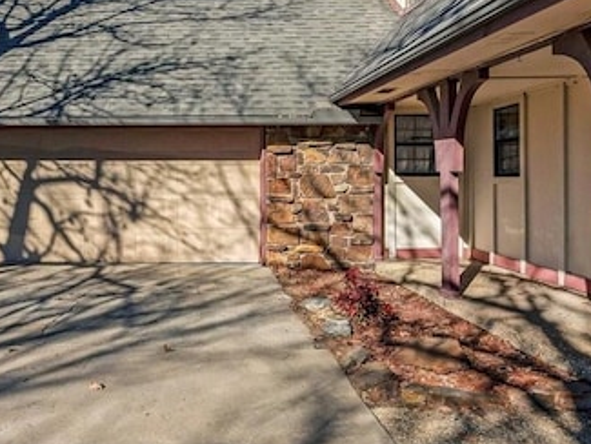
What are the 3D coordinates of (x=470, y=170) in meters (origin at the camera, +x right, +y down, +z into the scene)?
(2.62, -0.83, 9.97)

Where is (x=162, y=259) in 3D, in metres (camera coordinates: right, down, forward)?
(-2.12, 0.59, 9.49)

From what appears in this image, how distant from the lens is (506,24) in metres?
4.39

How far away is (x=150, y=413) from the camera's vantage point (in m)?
3.72

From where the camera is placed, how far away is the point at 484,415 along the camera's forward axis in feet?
12.9

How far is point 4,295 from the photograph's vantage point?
6881mm

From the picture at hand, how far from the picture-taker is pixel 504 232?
30.0ft

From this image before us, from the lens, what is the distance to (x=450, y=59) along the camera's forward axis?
569 cm

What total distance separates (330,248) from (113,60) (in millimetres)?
4640

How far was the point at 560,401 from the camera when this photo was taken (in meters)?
4.13

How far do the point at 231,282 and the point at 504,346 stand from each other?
12.1ft

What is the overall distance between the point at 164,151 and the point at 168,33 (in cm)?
242

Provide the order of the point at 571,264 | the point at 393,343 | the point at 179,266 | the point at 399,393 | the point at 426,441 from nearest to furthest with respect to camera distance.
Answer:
the point at 426,441 < the point at 399,393 < the point at 393,343 < the point at 571,264 < the point at 179,266

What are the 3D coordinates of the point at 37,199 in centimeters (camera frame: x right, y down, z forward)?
(-409, -35, 907)

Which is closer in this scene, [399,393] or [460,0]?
[399,393]

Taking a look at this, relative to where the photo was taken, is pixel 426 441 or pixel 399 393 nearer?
pixel 426 441

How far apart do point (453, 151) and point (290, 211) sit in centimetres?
296

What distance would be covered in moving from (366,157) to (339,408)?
574 centimetres

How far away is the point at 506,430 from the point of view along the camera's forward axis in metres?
3.76

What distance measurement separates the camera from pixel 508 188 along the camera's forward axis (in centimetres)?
897

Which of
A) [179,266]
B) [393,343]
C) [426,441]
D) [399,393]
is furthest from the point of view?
[179,266]

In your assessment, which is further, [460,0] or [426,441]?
[460,0]

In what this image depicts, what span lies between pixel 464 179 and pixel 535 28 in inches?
218
